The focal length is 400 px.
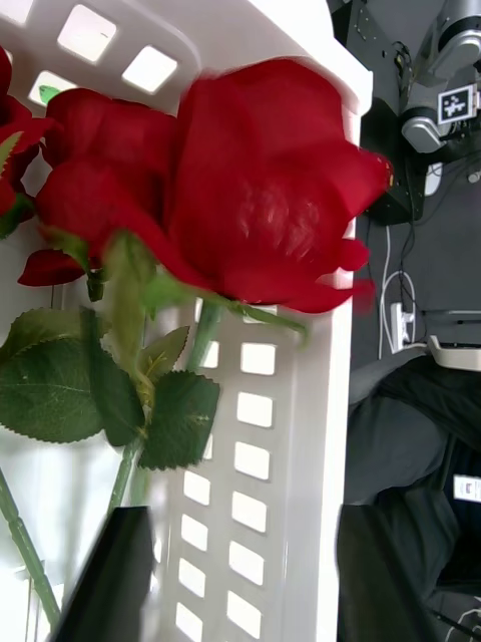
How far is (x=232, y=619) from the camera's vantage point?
19.8cm

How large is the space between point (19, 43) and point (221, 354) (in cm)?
15.5

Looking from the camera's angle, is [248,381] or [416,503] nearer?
[248,381]

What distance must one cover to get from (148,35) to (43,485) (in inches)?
7.69

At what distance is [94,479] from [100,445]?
1.8 centimetres

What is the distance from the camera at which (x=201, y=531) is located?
213 millimetres

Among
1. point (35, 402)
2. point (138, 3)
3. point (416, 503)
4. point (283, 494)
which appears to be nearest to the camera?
point (138, 3)

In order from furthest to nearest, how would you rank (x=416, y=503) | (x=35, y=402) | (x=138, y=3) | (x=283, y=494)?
(x=416, y=503)
(x=283, y=494)
(x=35, y=402)
(x=138, y=3)

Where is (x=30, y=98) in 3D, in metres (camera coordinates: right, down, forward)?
(-0.089, -0.098, 0.170)

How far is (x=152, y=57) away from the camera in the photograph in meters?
0.148

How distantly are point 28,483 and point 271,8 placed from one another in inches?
8.55

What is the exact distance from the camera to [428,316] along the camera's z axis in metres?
2.283

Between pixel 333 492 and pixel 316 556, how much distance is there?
1.09 inches

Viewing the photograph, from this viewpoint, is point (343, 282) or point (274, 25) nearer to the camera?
point (274, 25)

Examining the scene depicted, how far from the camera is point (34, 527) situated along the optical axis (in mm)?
184

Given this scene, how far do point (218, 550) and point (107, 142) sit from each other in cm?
19.8

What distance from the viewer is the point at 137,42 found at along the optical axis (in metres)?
0.140

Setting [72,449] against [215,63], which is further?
[72,449]

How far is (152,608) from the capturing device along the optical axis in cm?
23.3

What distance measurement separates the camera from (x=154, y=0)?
0.123 m

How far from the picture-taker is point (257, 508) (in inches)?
7.48

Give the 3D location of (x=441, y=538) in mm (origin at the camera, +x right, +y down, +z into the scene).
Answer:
(388, 407, 734)

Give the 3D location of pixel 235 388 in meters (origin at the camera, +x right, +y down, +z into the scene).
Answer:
(0.000, 0.034, 0.204)
